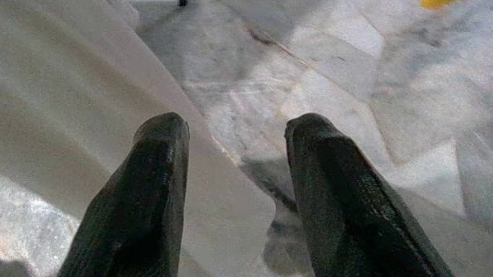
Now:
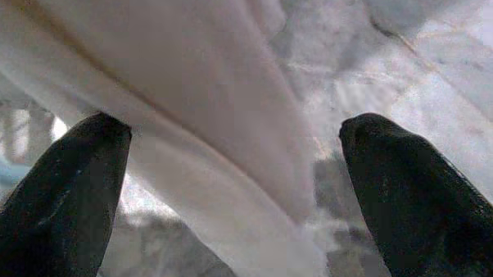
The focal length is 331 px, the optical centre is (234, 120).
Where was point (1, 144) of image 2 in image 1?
out of view
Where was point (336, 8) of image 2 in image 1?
[218, 27]
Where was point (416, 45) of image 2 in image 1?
[291, 49]
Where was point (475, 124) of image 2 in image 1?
[350, 106]
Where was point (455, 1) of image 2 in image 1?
[313, 8]
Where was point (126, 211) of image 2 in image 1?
[39, 275]
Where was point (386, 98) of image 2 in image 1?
[278, 99]
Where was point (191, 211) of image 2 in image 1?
hidden
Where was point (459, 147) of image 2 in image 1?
[343, 127]
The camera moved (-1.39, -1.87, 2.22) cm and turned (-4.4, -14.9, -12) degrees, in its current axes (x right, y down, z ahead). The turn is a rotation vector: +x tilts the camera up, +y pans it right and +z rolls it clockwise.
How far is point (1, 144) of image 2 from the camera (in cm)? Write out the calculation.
Match in image 1: out of view, so can't triangulate
Depth ≈ 104.5 cm
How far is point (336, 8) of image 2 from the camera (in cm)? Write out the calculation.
Match in image 1: (218, 27)
Lens distortion: small
Without the rotation = (218, 27) rotated by (4.4, 14.9, 12) degrees = (329, 4)
Parallax in x = 329 - 336 = -7 px, too small to triangulate
Depth ≈ 88.0 cm
